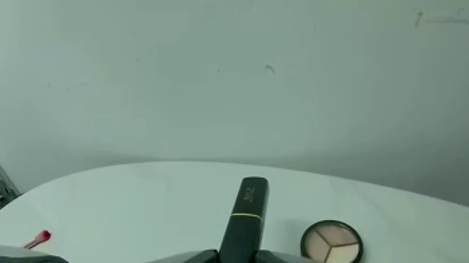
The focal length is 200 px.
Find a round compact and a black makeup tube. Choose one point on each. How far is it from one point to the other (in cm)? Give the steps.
Round compact: pixel (333, 244), depth ≈ 14.5 cm
Black makeup tube: pixel (243, 223), depth ≈ 11.6 cm
Gap across the image ≈ 7.9 cm
Depth gap = 14.5 - 11.6 = 2.9 cm
Distance = √(gap across the image² + depth gap²) = √(7.9² + 2.9²) = 8.4 cm
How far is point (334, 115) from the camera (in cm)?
22.0
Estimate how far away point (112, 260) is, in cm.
19.5
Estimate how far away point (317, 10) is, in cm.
16.7
